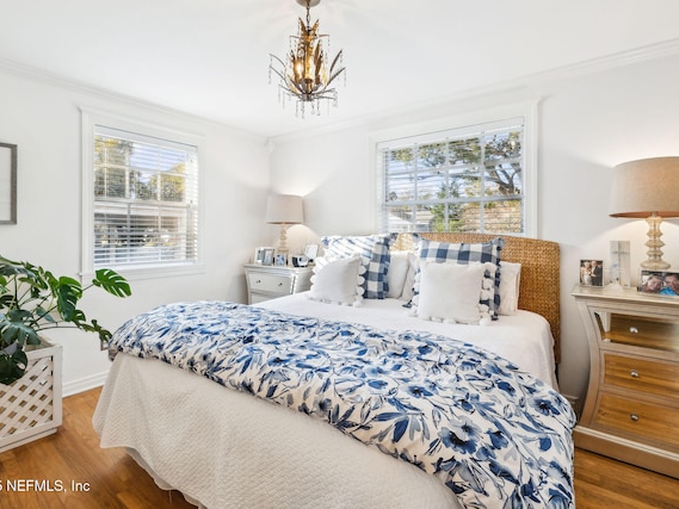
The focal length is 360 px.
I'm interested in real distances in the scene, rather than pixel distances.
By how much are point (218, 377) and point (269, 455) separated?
37cm

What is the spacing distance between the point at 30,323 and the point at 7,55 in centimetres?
176

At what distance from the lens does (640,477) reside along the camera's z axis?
1.85 meters

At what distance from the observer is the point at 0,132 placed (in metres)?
2.45

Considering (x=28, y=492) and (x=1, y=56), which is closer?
(x=28, y=492)

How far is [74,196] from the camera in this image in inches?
110

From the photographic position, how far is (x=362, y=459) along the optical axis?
0.97m

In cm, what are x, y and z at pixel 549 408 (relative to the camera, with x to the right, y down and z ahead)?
(66, 49, 114)

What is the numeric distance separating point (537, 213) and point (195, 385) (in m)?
2.52

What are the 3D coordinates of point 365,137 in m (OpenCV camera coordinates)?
(0.26, -1.14, 3.51)

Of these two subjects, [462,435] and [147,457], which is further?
[147,457]

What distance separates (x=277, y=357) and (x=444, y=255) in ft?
5.14

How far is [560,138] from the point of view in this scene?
257 centimetres

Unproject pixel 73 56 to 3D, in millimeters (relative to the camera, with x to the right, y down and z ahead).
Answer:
(-1734, -1291, 2347)

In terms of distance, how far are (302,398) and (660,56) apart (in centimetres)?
292

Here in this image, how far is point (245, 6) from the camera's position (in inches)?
73.4

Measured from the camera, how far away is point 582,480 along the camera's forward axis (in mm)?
1818

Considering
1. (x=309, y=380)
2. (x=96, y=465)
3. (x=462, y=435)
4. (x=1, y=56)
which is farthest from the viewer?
(x=1, y=56)

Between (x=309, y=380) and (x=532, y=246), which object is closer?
(x=309, y=380)

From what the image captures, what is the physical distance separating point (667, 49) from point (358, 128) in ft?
7.45

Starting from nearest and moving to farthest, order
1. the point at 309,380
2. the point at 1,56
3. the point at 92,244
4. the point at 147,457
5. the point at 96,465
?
the point at 309,380 → the point at 147,457 → the point at 96,465 → the point at 1,56 → the point at 92,244

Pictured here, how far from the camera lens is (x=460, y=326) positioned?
204 centimetres

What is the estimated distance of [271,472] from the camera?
111 centimetres
